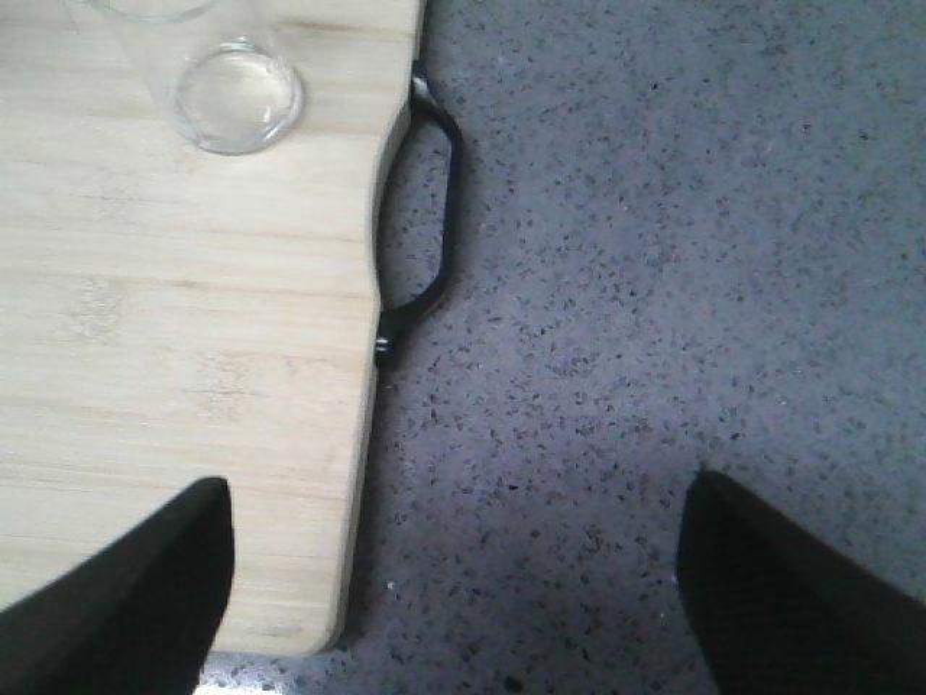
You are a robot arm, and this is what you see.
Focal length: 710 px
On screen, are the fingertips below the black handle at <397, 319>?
yes
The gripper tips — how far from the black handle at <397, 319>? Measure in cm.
10.8
